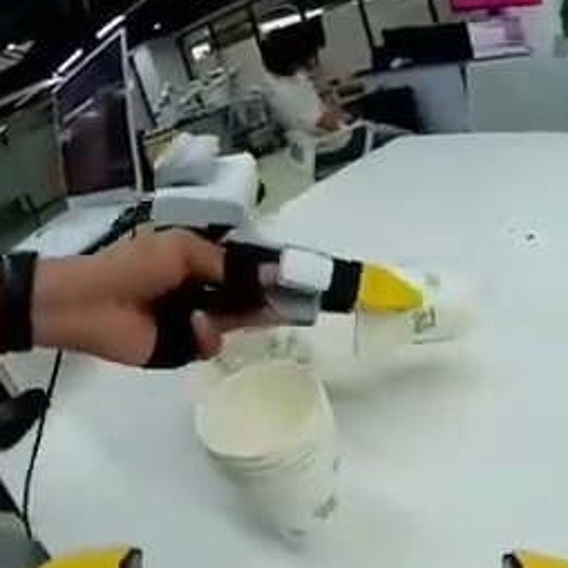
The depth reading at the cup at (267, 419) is 0.270 meters.
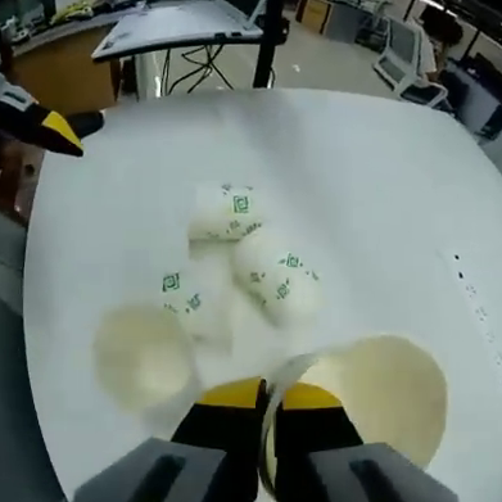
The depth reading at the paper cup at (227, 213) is 0.266 meters.
